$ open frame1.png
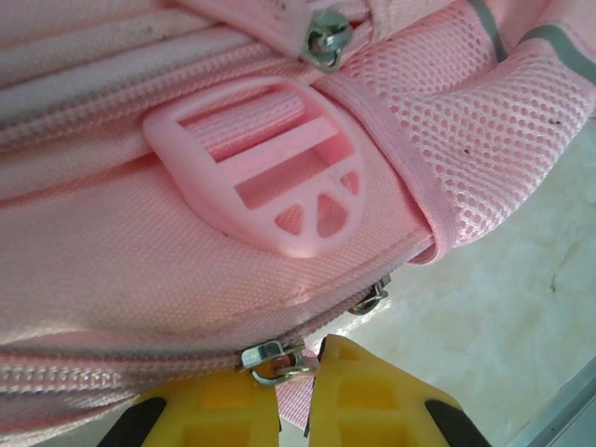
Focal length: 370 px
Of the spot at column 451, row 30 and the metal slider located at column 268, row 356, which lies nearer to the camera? the metal slider located at column 268, row 356
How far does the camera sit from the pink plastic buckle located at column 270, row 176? about 75 mm
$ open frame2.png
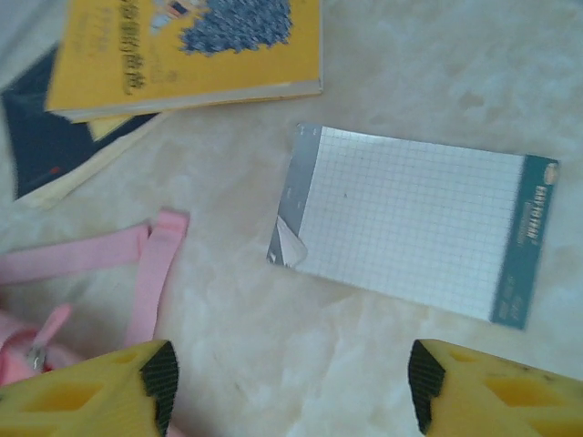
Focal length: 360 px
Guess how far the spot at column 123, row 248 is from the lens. about 276 mm
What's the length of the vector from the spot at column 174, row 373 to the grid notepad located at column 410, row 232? about 162 mm
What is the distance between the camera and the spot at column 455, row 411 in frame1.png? about 60 mm
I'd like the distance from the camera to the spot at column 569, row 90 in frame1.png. about 114 mm
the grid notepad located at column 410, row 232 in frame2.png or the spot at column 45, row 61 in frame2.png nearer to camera the grid notepad located at column 410, row 232 in frame2.png
